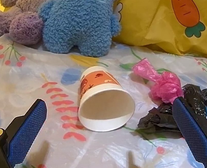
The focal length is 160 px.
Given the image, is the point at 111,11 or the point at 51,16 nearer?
the point at 51,16

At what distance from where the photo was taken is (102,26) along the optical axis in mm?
332

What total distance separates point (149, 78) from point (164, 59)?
0.136m

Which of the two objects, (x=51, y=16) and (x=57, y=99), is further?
(x=51, y=16)

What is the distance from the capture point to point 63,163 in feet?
0.523

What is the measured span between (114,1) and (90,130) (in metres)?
0.314

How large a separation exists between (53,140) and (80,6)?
263mm

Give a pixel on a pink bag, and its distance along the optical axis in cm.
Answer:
(160, 84), 25.6 cm

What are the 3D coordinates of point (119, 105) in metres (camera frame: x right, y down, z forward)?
(0.020, 0.028, 0.197)

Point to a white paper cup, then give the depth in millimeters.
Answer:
(103, 99), 183 millimeters

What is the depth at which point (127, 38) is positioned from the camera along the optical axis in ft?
1.284

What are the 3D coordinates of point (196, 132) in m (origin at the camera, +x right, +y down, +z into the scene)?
(0.053, 0.031, 0.075)

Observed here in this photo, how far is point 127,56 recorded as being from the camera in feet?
1.227

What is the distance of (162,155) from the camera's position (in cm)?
18.6

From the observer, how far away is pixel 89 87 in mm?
190

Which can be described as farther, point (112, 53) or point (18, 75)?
point (112, 53)

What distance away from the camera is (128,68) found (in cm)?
34.0

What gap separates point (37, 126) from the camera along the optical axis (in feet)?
0.326

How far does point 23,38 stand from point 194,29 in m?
0.467
